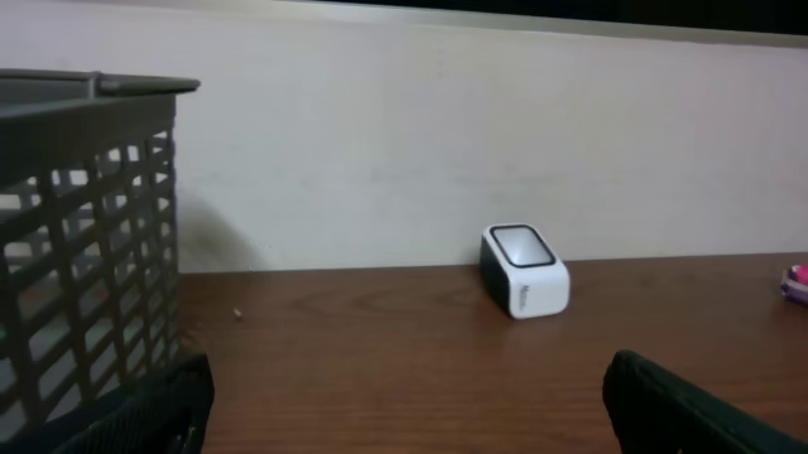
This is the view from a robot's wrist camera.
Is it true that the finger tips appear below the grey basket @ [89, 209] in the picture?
Yes
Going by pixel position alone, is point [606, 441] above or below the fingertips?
Below
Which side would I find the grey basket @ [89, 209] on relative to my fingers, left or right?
Left
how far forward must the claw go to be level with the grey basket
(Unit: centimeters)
Around 13.9 cm
